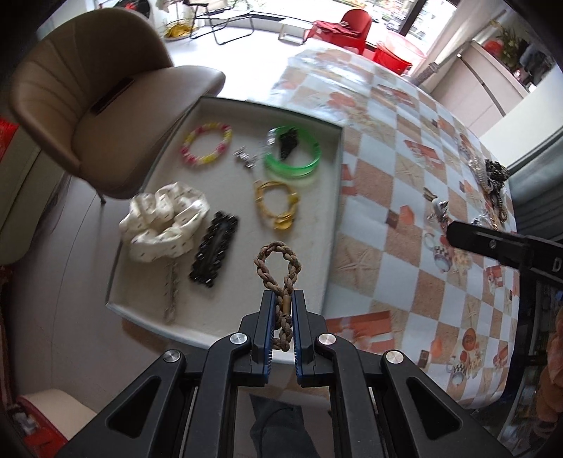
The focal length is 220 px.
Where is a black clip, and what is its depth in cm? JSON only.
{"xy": [215, 250], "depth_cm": 21.1}
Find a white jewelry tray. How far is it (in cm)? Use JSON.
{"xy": [318, 242], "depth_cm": 24.1}
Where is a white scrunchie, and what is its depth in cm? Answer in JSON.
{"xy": [162, 220], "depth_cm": 19.0}
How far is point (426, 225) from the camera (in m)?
0.283
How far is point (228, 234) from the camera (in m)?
0.218
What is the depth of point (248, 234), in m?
0.228
